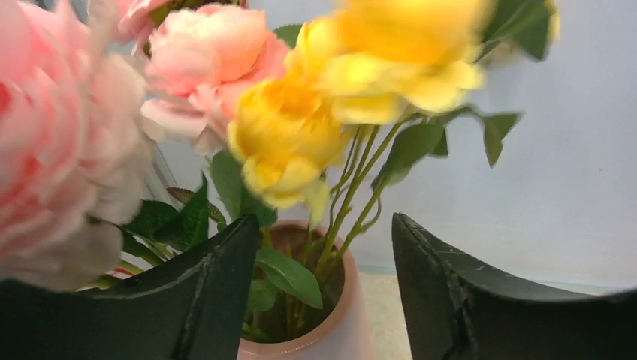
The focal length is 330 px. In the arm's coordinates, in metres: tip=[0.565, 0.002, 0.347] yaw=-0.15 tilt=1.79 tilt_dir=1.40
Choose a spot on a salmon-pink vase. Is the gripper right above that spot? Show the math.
Salmon-pink vase: at (337, 341)
Where the gripper would land: (331, 288)
Offset right in the image ≈ 0.002 m
Offset up in the image ≈ -0.024 m
Image right, in the arm's axes = (cos(yaw), sin(yaw)) = (cos(-0.15), sin(-0.15)) = (0.989, -0.149)
Image up, in the arm's axes = (-sin(yaw), cos(yaw)) = (0.149, 0.989)
Move = offset right × image right + offset up × image up = 0.002 × (0.989, -0.149) + (-0.024) × (0.149, 0.989) = (-0.002, -0.024) m
Target = tip + move = (0.565, 0.002) + (-0.002, -0.024) = (0.563, -0.022) m
Distance to move = √((-0.002)² + (-0.024)²) = 0.024 m
Lined up (within 0.02 m)? 0.024 ≥ 0.02, so no
